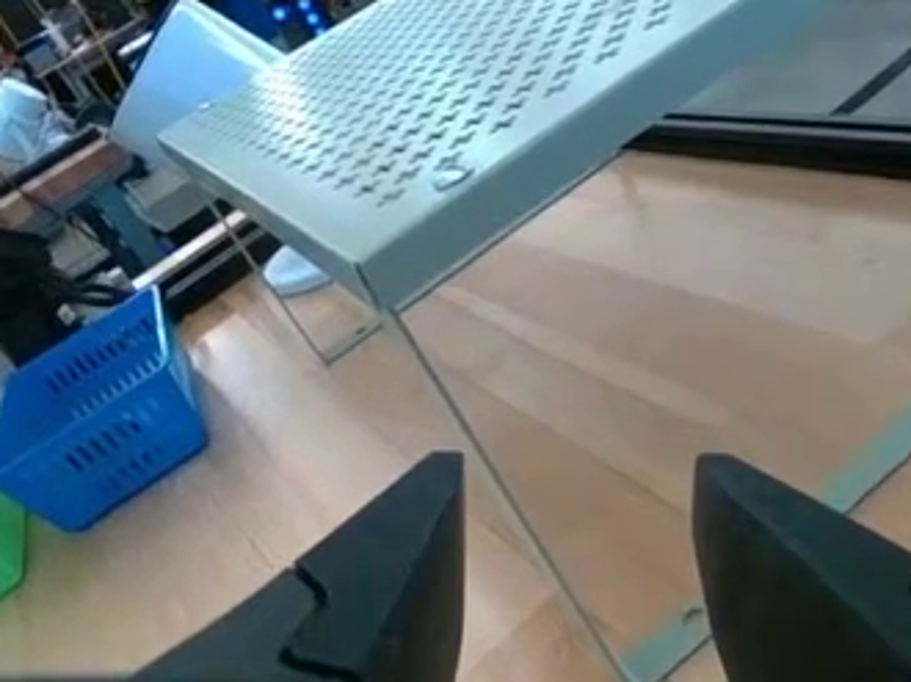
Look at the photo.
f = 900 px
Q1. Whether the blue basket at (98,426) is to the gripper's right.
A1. no

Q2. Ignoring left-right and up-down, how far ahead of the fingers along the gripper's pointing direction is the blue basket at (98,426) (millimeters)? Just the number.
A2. 321

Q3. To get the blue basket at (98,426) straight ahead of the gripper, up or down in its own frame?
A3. down

